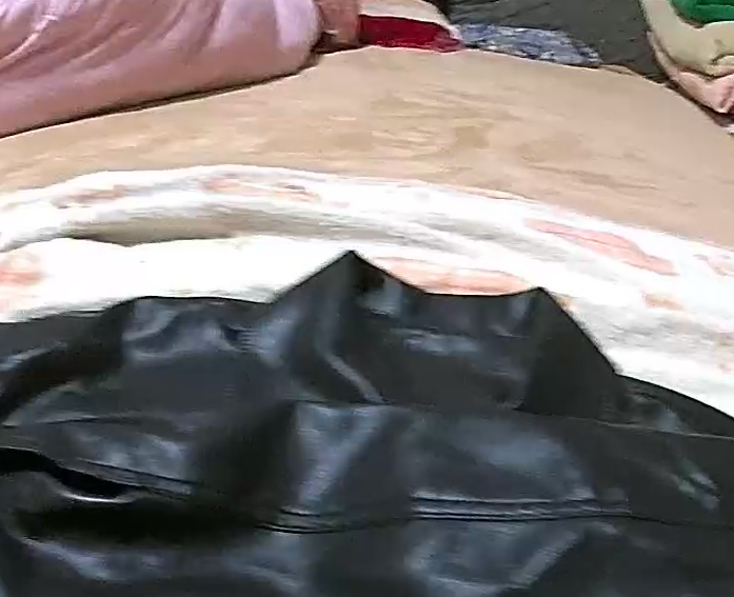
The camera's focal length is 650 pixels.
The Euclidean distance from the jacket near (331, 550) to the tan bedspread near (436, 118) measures 0.759 m.
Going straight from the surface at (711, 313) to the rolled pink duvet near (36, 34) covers 0.872 m.
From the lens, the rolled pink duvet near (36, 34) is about 0.784 m away.
